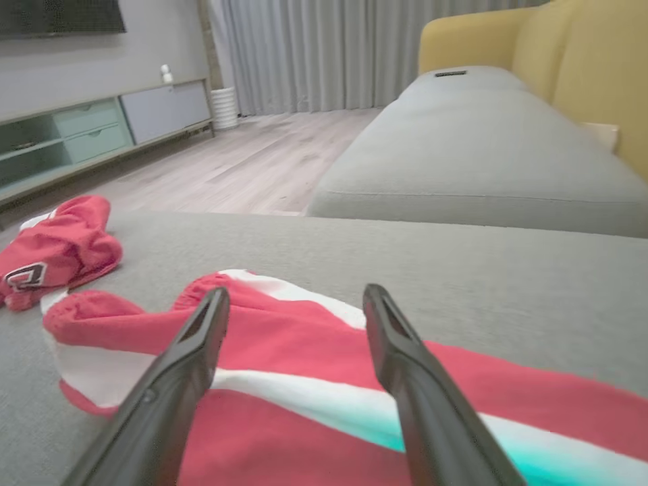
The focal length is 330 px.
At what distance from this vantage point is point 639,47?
2.334 ft

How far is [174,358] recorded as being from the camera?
0.239ft

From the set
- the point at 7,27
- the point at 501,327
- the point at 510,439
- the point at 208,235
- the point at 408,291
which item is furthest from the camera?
the point at 7,27

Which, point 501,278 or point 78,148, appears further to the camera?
point 78,148

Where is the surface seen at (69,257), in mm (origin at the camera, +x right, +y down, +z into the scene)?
(-253, 13, 305)

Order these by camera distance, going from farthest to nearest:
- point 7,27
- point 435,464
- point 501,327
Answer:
1. point 7,27
2. point 501,327
3. point 435,464

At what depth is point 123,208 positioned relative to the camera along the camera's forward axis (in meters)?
1.640

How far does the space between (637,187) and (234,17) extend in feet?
13.475

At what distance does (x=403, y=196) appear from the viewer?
58.8cm

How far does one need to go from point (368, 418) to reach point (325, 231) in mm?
282

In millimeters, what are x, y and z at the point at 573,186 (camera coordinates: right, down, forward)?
(369, -83, 530)

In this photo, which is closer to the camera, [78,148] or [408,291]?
[408,291]

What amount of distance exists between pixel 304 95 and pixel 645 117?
3512 millimetres

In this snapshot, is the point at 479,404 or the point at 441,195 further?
the point at 441,195

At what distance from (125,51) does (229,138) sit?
1.000 meters

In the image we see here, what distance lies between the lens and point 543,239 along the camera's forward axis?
0.335m

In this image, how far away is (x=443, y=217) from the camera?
1.857 ft

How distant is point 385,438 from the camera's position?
0.367ft

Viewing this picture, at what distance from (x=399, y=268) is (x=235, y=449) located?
0.681ft

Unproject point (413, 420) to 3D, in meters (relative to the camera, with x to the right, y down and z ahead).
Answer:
(0.018, 0.036, 0.068)

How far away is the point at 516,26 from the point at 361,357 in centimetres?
280.6

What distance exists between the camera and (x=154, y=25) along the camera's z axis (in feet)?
9.065

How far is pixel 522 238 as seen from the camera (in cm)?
34.0
